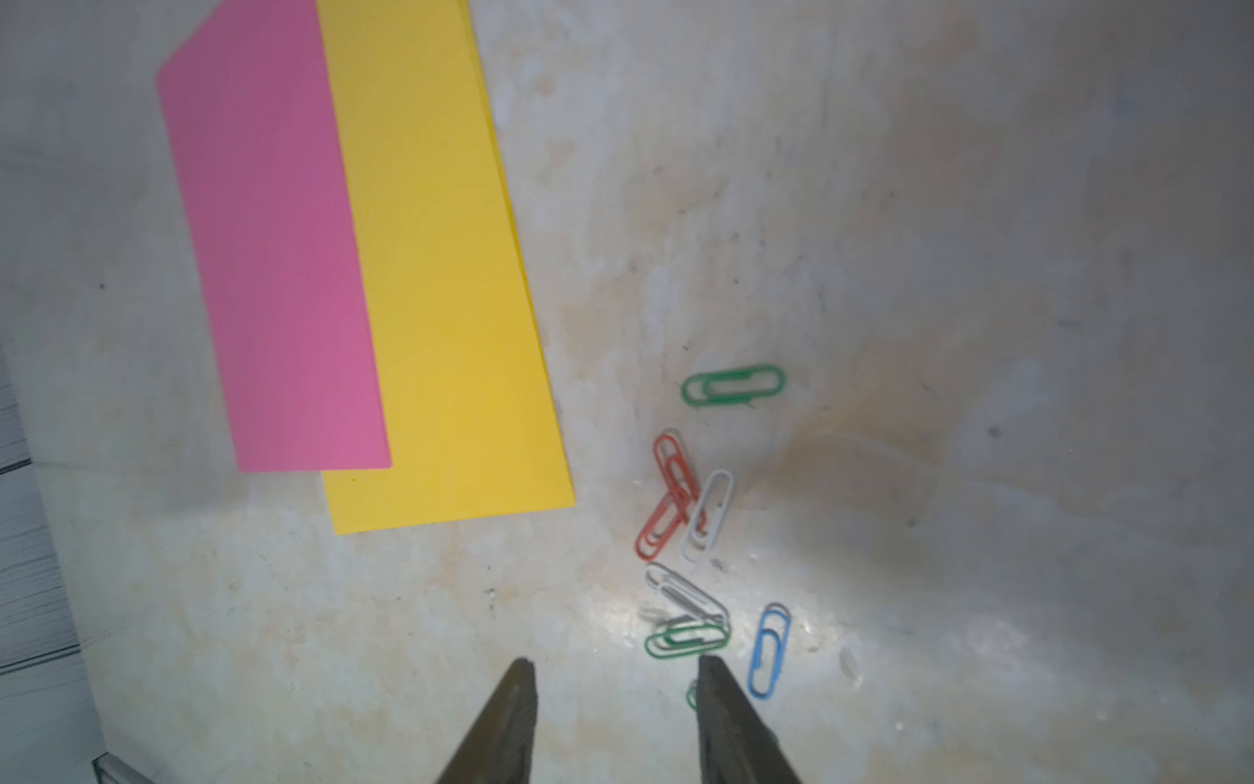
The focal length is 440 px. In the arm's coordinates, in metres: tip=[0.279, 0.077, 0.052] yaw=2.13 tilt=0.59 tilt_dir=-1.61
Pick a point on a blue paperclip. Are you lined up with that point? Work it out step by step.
Blue paperclip: at (777, 608)
Going straight down, the gripper lands at: (691, 578)
Offset right in the image ≈ 0.025 m
Offset up in the image ≈ -0.001 m
Image right, in the arm's axes = (cos(yaw), sin(yaw)) = (cos(2.13), sin(2.13)) = (-0.531, 0.848)
Image up, in the arm's axes = (-sin(yaw), cos(yaw)) = (-0.848, -0.531)
Move = offset right × image right + offset up × image up = 0.025 × (-0.531, 0.848) + (-0.001) × (-0.848, -0.531) = (-0.012, 0.022) m
Target = tip + move = (0.279, 0.077) + (-0.012, 0.022) = (0.267, 0.099) m
Distance to move = √((-0.012)² + 0.022²) = 0.025 m
Lined up (within 0.02 m)? 0.025 ≥ 0.02, so no
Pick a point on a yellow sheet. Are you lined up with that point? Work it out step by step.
Yellow sheet: at (464, 379)
Going straight down, the gripper lands at: (691, 578)
Offset right in the image ≈ -0.088 m
Offset up in the image ≈ 0.053 m
Image right, in the arm's axes = (cos(yaw), sin(yaw)) = (cos(2.13), sin(2.13)) = (-0.531, 0.848)
Image up, in the arm's axes = (-sin(yaw), cos(yaw)) = (-0.848, -0.531)
Move = offset right × image right + offset up × image up = -0.088 × (-0.531, 0.848) + 0.053 × (-0.848, -0.531) = (0.002, -0.103) m
Target = tip + move = (0.279, 0.077) + (0.002, -0.103) = (0.281, -0.026) m
Distance to move = √(0.002² + (-0.103)²) = 0.103 m
Lined up (within 0.02 m)? 0.103 ≥ 0.02, so no
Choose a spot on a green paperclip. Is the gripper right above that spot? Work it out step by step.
Green paperclip: at (720, 377)
Going straight down, the gripper lands at: (691, 578)
Offset right in the image ≈ 0.007 m
Offset up in the image ≈ 0.057 m
Image right, in the arm's axes = (cos(yaw), sin(yaw)) = (cos(2.13), sin(2.13)) = (-0.531, 0.848)
Image up, in the arm's axes = (-sin(yaw), cos(yaw)) = (-0.848, -0.531)
Move = offset right × image right + offset up × image up = 0.007 × (-0.531, 0.848) + 0.057 × (-0.848, -0.531) = (-0.052, -0.024) m
Target = tip + move = (0.279, 0.077) + (-0.052, -0.024) = (0.227, 0.053) m
Distance to move = √((-0.052)² + (-0.024)²) = 0.057 m
Lined up (within 0.02 m)? 0.057 ≥ 0.02, so no
